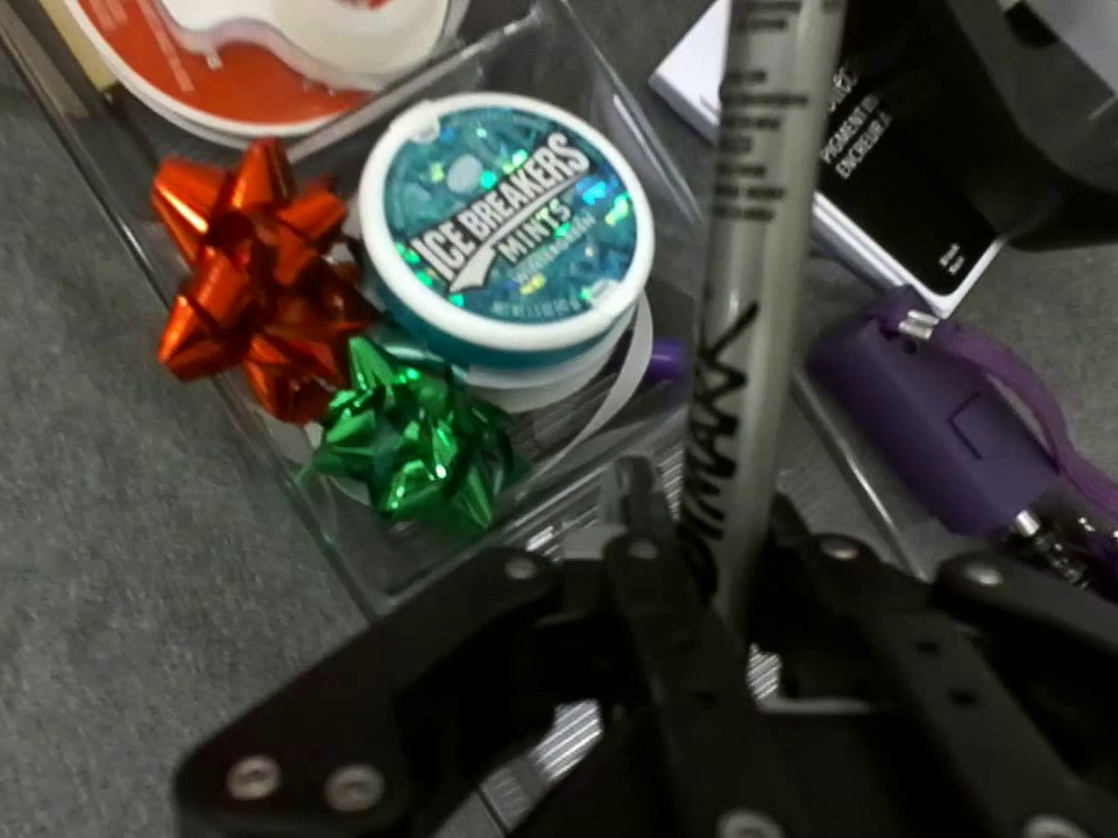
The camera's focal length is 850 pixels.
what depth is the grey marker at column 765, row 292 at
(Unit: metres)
~0.120 metres
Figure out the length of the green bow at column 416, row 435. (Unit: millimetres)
~56 millimetres
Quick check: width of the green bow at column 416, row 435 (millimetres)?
~40 millimetres
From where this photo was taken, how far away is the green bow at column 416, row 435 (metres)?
~0.215 metres
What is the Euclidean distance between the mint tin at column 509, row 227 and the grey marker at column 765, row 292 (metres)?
~0.115 metres
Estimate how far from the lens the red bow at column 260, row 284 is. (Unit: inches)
~7.8 inches
